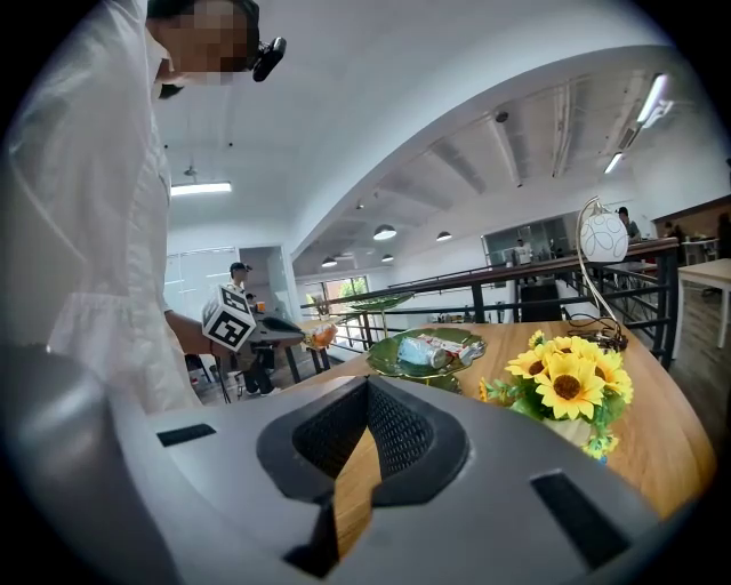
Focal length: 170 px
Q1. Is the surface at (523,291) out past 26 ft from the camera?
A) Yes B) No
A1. B

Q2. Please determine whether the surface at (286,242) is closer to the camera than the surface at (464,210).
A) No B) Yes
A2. B

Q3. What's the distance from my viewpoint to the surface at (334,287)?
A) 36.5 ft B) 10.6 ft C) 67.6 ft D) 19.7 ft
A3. D

